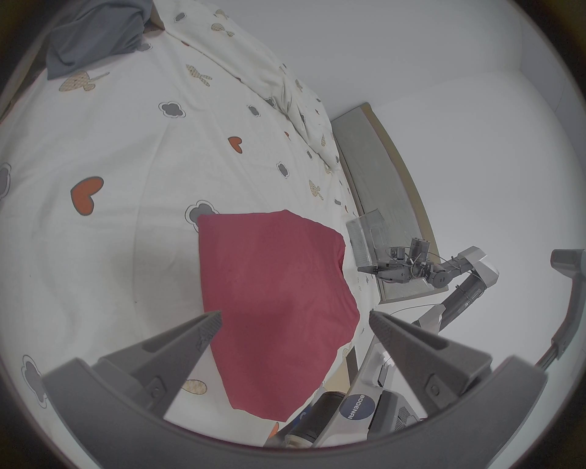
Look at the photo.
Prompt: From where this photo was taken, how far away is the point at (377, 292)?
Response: ~0.842 meters

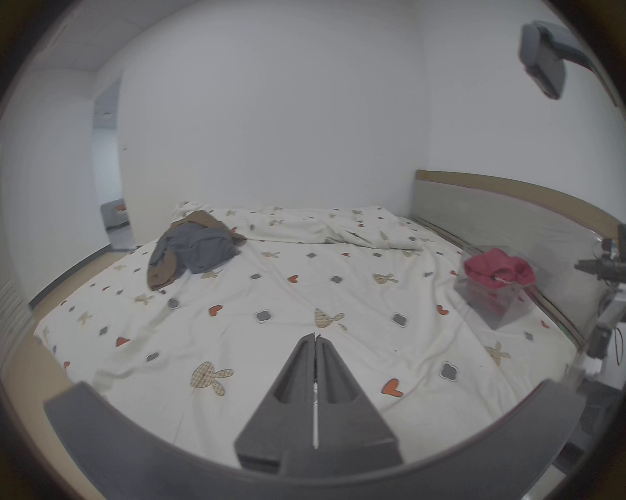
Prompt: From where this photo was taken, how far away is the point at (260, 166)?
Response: ~1.186 meters

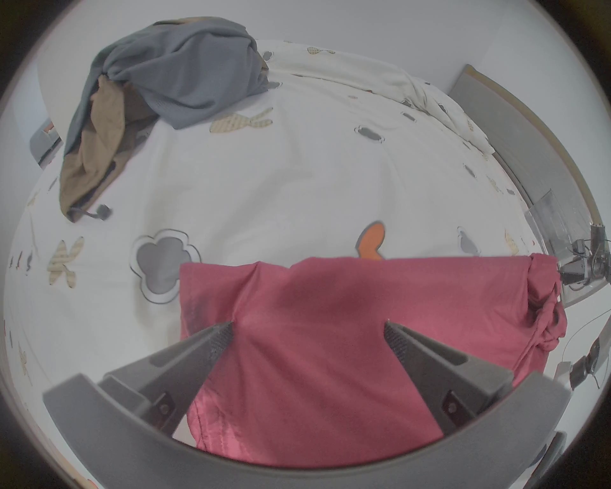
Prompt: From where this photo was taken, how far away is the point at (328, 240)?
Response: ~0.112 meters

